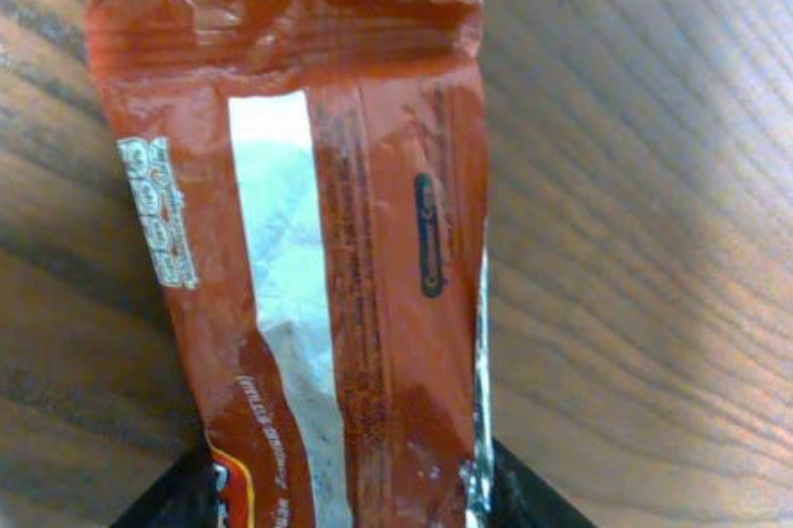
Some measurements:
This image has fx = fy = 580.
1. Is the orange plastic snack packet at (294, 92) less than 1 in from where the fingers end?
No
